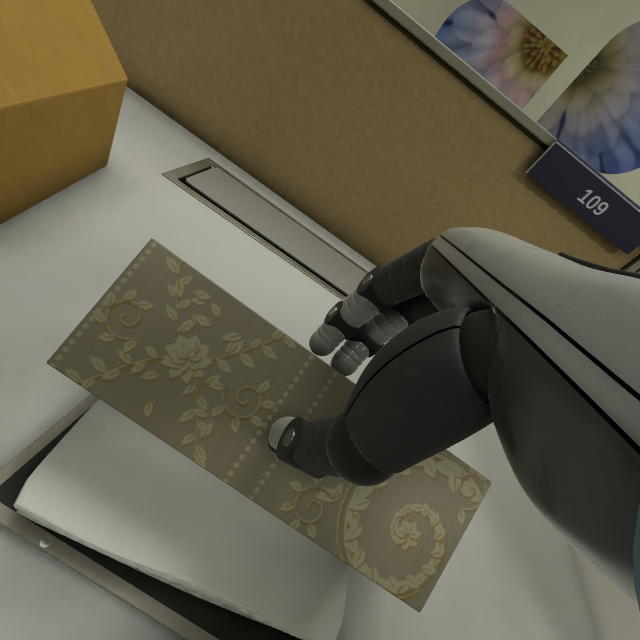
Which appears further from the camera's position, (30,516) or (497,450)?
(497,450)

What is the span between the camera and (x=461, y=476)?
184 millimetres

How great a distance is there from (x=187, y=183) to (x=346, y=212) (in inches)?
9.77

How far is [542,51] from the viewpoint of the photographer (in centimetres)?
188.7

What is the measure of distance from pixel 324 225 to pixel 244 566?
517 millimetres

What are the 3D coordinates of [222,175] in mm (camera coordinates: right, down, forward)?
(-141, -209, 539)

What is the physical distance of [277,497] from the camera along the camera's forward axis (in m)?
0.17

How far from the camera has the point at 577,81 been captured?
6.286 feet

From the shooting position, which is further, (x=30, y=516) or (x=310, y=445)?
(x=30, y=516)

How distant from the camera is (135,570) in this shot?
0.19 meters

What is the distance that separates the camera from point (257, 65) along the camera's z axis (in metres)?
0.53

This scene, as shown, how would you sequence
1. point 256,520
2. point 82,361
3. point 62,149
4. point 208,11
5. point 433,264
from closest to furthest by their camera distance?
point 433,264
point 82,361
point 256,520
point 62,149
point 208,11

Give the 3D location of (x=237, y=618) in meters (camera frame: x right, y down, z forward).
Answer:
(-0.044, 0.159, 0.198)

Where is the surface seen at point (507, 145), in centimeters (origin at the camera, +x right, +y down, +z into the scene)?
(25.5, -23.7, 50.6)

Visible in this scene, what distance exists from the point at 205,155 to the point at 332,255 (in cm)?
24.3

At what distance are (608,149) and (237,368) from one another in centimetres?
264.1

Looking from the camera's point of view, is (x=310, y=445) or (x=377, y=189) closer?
(x=310, y=445)

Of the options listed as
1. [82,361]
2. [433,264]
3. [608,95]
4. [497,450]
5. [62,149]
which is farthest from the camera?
[608,95]

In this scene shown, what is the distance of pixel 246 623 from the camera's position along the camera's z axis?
19.9 cm

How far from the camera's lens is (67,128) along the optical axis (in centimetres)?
30.4

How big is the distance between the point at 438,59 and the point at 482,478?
19.89 inches

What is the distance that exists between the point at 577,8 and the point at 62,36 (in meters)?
2.43

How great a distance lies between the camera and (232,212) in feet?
1.58
